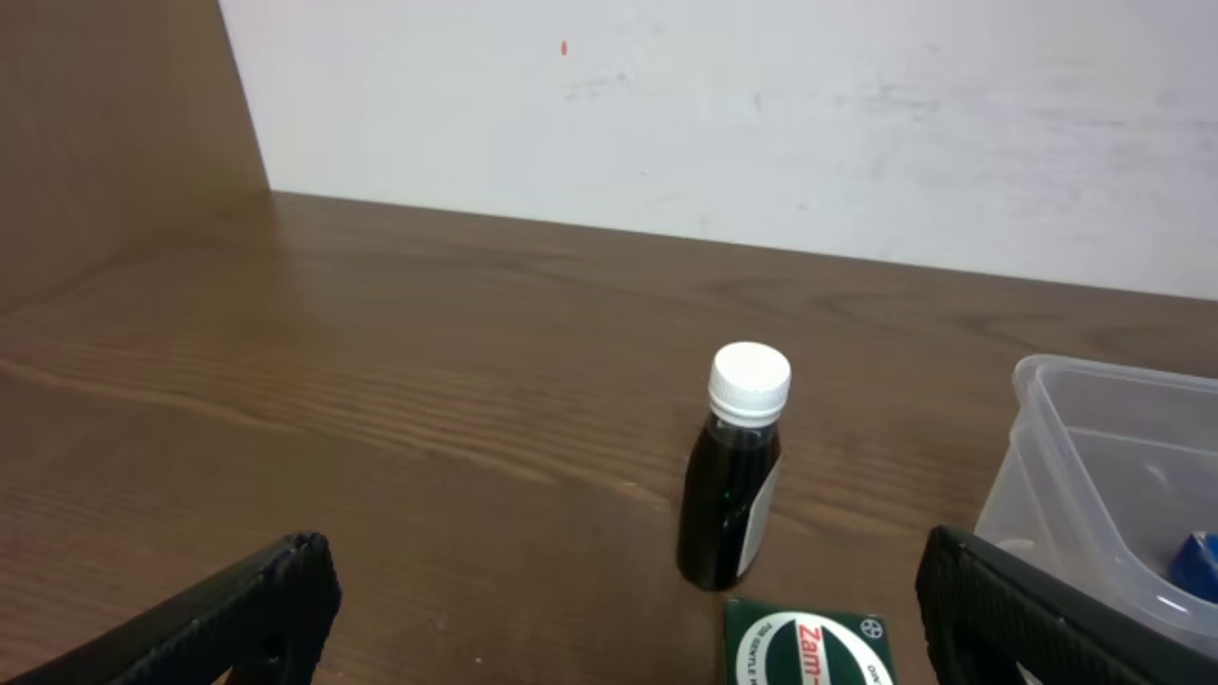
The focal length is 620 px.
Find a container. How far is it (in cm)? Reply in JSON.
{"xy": [1100, 448], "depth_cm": 26.6}
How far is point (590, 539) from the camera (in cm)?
30.3
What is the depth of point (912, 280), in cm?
55.2
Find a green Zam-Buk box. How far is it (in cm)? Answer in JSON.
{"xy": [792, 647], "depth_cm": 22.8}
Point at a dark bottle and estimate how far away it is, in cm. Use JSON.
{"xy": [733, 459], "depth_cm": 24.3}
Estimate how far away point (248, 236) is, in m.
0.60
